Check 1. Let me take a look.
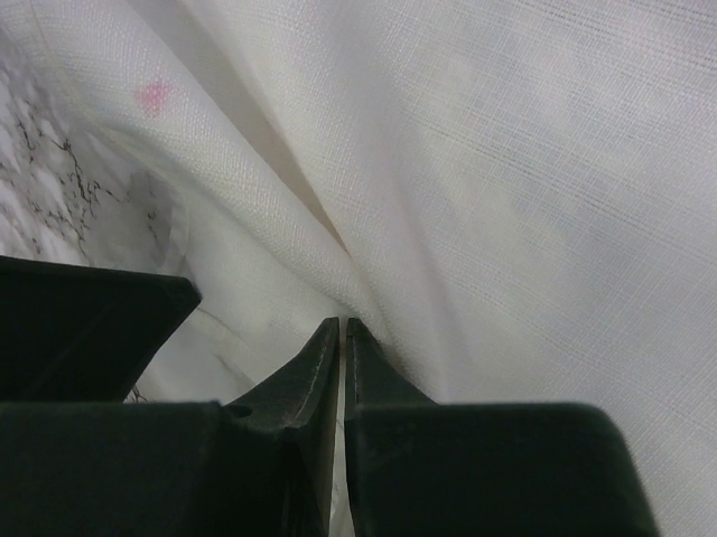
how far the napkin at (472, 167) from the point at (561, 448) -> Around 10.6 cm
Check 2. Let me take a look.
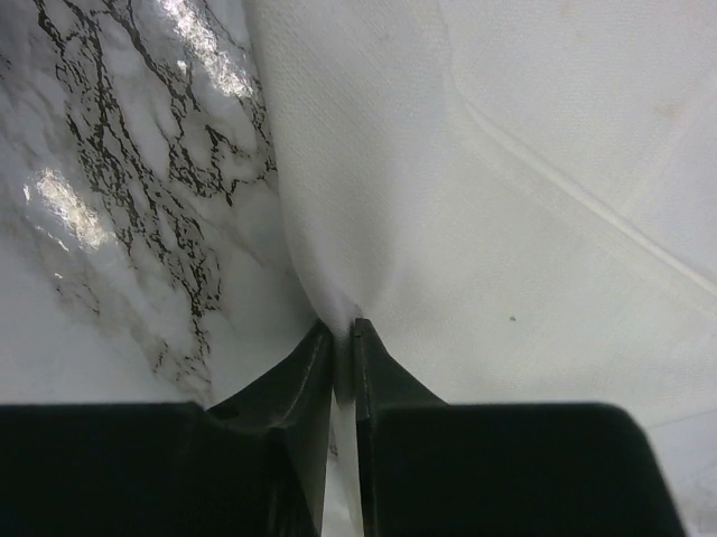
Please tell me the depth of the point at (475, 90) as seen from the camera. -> Around 14.3 cm
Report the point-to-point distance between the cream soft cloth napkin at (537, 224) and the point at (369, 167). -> Around 7.0 cm
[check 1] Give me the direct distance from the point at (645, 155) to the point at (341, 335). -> Around 9.7 cm
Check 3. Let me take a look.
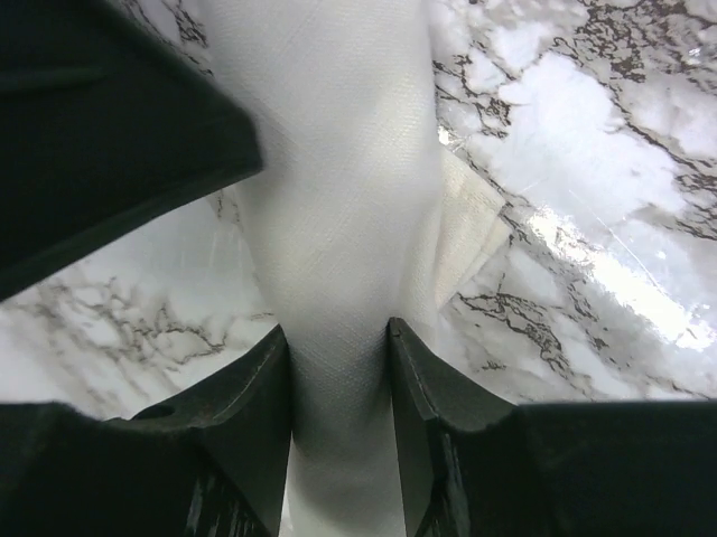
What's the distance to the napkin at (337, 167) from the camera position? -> Around 12.3 cm
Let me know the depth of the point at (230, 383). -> Around 9.0 cm
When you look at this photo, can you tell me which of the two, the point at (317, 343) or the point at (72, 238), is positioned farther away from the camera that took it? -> The point at (317, 343)
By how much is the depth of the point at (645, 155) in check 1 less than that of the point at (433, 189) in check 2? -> 3.9 cm
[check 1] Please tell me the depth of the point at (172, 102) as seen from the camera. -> Around 12.7 cm
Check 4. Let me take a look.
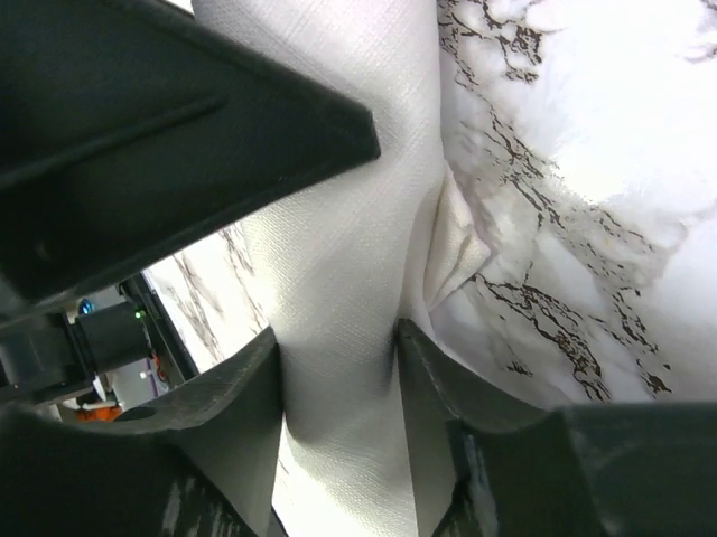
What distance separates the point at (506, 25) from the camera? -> Around 10.4 cm
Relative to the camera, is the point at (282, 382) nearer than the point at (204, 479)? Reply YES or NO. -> NO
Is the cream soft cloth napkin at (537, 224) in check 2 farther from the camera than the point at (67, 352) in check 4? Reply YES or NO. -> NO
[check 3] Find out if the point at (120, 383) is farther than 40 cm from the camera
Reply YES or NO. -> NO
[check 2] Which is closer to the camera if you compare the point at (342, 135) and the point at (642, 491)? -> The point at (642, 491)
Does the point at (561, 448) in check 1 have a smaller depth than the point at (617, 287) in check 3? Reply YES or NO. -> YES
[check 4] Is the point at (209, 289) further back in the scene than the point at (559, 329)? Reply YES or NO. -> YES
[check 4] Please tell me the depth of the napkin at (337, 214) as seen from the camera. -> Around 11.0 cm
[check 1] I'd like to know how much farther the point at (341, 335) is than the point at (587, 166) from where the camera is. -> Around 2.4 cm
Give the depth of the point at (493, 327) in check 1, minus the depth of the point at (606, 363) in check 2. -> -6.1 cm
